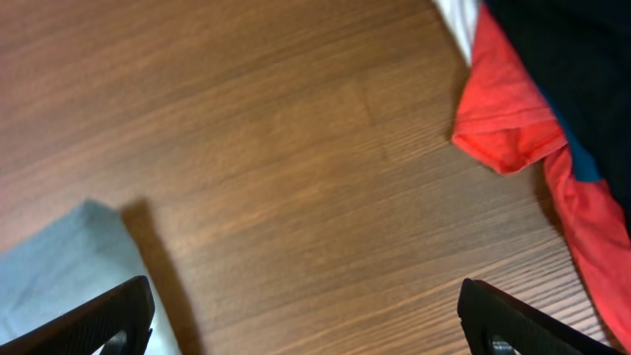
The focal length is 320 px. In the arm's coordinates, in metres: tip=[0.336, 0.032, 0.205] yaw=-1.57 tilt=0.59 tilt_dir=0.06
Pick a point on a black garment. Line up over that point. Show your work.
Black garment: pixel (568, 35)
Spot straight below the gripper: (322, 248)
Gap right in the image ≈ 0.234 m
Gap up in the image ≈ 0.203 m
Image right, in the arm's axes = (cos(yaw), sin(yaw)) = (cos(-1.57), sin(-1.57)) = (0.001, -1.000)
Image up, in the arm's axes = (-sin(yaw), cos(yaw)) = (1.000, 0.001)
Move = gap right × image right + gap up × image up = 0.234 × (0.001, -1.000) + 0.203 × (1.000, 0.001) = (0.203, -0.234) m
New position = tip + move = (0.336, 0.032) + (0.203, -0.234) = (0.539, -0.202) m
Distance to move = √(0.203² + (-0.234)²) = 0.310 m
Lined up to begin with (within 0.02 m)? 0.310 ≥ 0.02, so no
